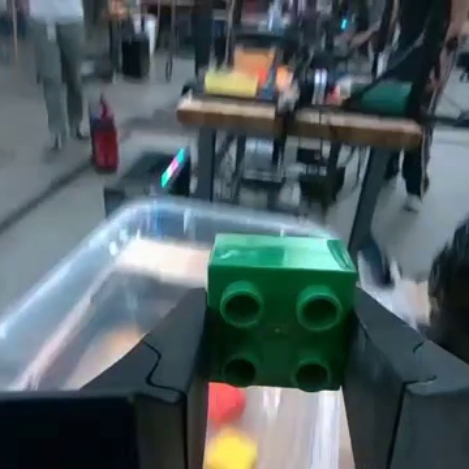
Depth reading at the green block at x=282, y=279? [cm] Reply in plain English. Looking through the camera, the green block at x=282, y=279 is about 9.0 centimetres away.
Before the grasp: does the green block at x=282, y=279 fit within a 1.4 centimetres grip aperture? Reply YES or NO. NO.
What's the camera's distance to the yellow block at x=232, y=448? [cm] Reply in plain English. The camera sees the yellow block at x=232, y=448 at a depth of 30.2 centimetres.
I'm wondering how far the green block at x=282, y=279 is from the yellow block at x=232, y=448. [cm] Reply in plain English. Taking depth into account, the yellow block at x=232, y=448 and the green block at x=282, y=279 are 25.6 centimetres apart.
